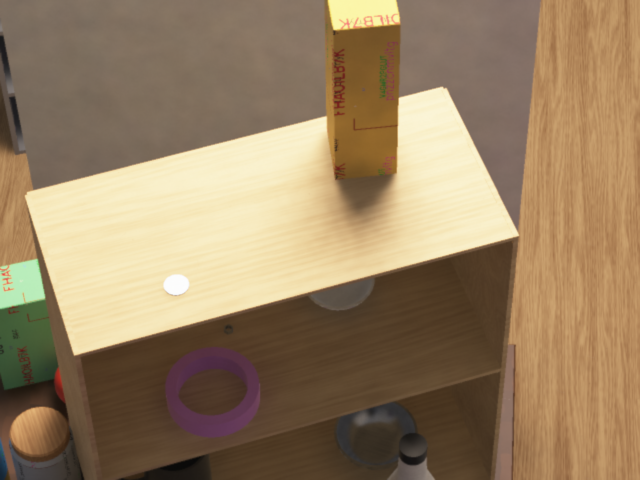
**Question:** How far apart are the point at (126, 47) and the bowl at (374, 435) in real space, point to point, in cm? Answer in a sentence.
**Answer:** Taking depth into account, the point at (126, 47) and the bowl at (374, 435) are 62 centimeters apart.

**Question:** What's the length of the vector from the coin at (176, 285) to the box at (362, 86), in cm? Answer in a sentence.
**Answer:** The segment joining the coin at (176, 285) and the box at (362, 86) has a length of 26 centimeters.

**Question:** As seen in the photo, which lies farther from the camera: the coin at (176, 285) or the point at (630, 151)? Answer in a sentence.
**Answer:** Of the two, the coin at (176, 285) and the point at (630, 151), the farther is the point at (630, 151).

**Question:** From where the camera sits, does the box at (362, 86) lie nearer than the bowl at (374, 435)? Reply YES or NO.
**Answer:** YES.

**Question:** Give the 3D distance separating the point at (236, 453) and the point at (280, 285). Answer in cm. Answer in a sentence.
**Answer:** The point at (236, 453) and the point at (280, 285) sit about 47 centimeters from each other.

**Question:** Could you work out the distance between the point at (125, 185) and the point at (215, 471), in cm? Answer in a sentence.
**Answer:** The actual distance between the point at (125, 185) and the point at (215, 471) is close to 46 centimeters.

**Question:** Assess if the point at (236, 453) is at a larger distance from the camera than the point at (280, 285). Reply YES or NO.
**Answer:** YES.

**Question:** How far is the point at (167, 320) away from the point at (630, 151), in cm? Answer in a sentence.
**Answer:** distance from the point at (167, 320) to the point at (630, 151) is roughly 179 centimeters

